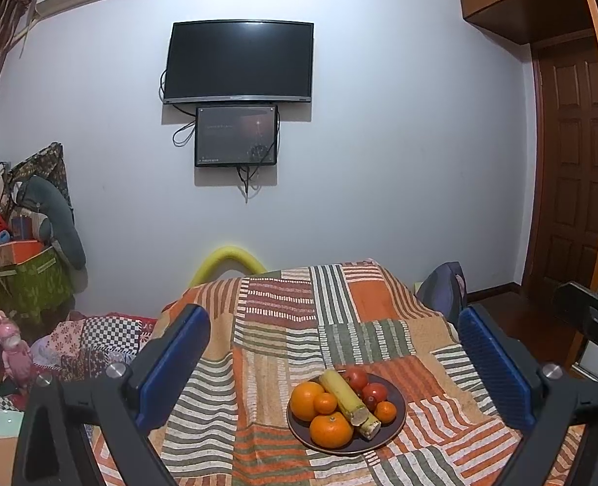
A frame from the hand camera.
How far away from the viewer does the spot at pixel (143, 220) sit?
Looks like 140.8 cm.

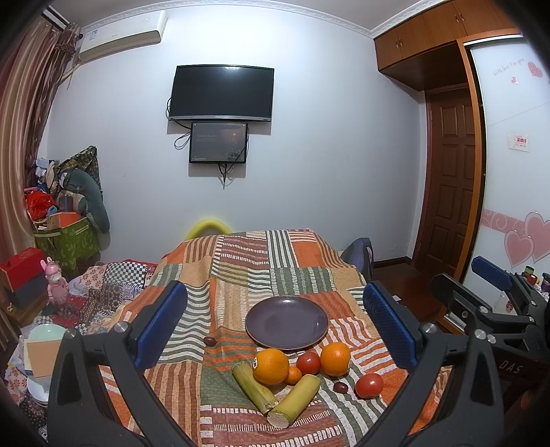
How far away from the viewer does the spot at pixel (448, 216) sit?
Looks like 155.9 cm.

